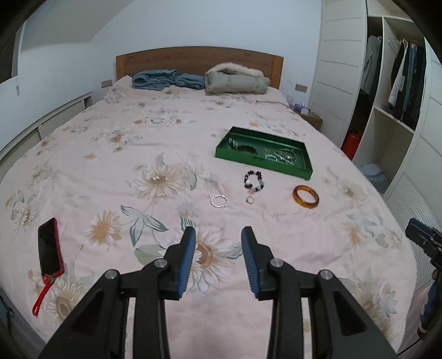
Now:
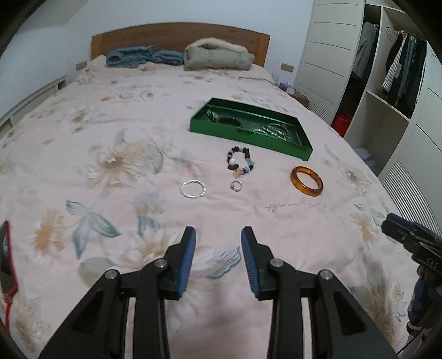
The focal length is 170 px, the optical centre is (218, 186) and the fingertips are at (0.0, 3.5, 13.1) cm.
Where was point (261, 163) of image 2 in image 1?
[270, 183]
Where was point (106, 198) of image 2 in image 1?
[155, 205]
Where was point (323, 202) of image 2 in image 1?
[317, 213]
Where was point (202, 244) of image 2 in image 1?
[225, 237]
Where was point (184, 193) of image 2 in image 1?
[212, 204]
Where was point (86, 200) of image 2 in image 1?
[138, 206]
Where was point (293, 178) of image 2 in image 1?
[294, 194]
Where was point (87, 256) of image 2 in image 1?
[141, 244]
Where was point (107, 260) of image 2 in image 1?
[159, 245]
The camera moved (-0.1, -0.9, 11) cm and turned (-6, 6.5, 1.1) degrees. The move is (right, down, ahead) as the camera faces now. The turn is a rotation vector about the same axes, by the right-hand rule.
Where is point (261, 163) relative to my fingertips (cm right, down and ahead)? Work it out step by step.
In image 1: (270, 183)
Lens distortion: small
Without the rotation = (270, 183) rotated by (6, -6.5, -1.1) degrees = (250, 165)
Disparity in x = 250 - 261 = -11 px
Pixels from centre = 250 - 218 = 32 px
Depth = (focal length * move right - pixels from centre * move ahead) / disparity = (170 * (-0.1) - 32 * 11) / (-11) = (-17 - 352) / (-11) = -369 / (-11) = 33.5 cm
Right of the camera: about 8.6 cm
Down from the camera: about -4.7 cm
From the fingertips = (right, down, depth) - fingertips = (8.6, -4.7, 33.5) - (0.0, 3.5, 13.1) = (8.6, -8.2, 20.4) cm
Between the fingers? no
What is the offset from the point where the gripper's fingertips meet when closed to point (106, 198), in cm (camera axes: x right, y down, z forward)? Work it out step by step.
In image 1: (155, 205)
Lens distortion: too large to triangulate
Depth by eye: about 21.6 cm
Right of the camera: about -17.0 cm
Down from the camera: about 1.9 cm
From the fingertips = (right, down, depth) - fingertips = (-17.0, 1.9, 21.6) - (0.0, 3.5, 13.1) = (-17.0, -1.6, 8.5) cm
Between the fingers? no
